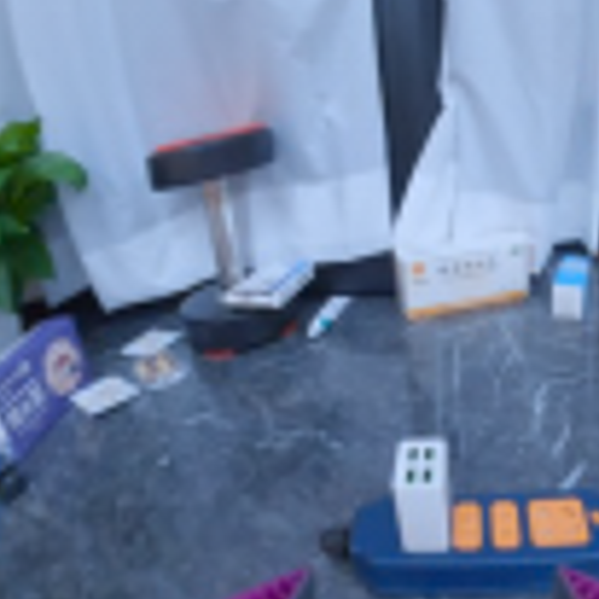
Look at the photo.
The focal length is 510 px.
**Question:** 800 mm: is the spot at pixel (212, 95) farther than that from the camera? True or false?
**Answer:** False.

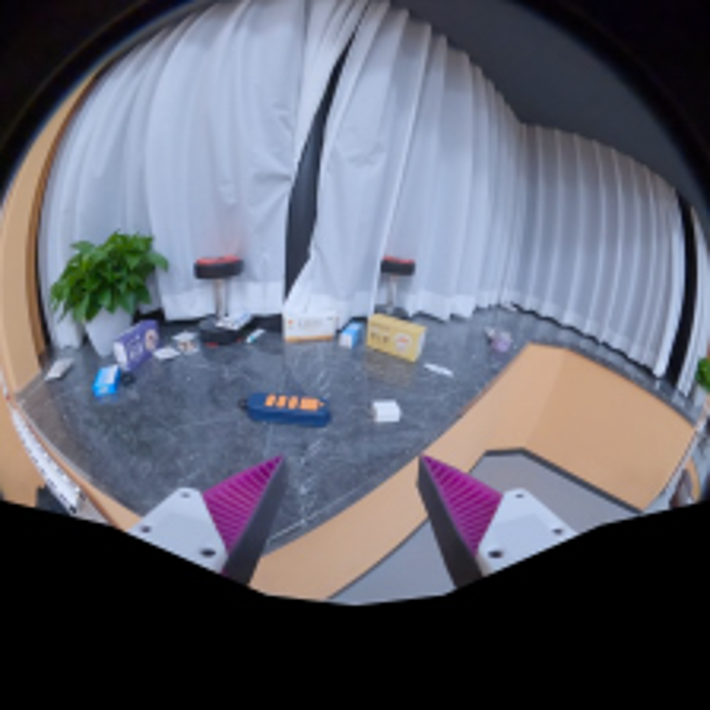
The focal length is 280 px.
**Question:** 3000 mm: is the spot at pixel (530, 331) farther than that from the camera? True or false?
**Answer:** False.

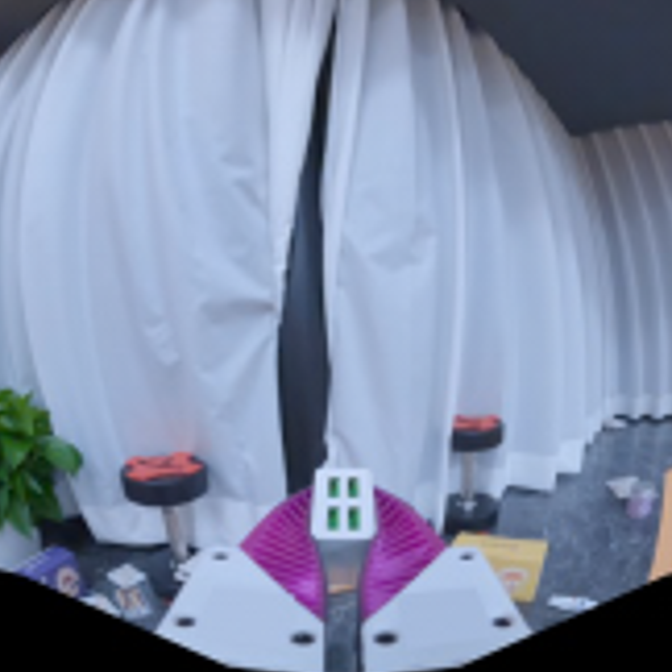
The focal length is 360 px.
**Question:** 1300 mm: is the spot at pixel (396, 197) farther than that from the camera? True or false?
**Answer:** False.

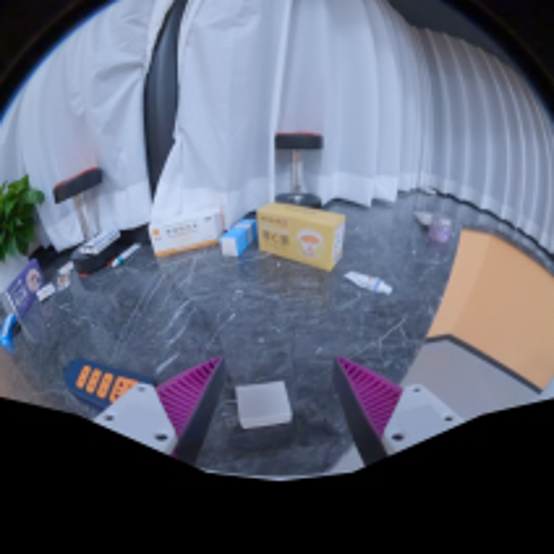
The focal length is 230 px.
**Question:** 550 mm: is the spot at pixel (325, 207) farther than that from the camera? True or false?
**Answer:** True.

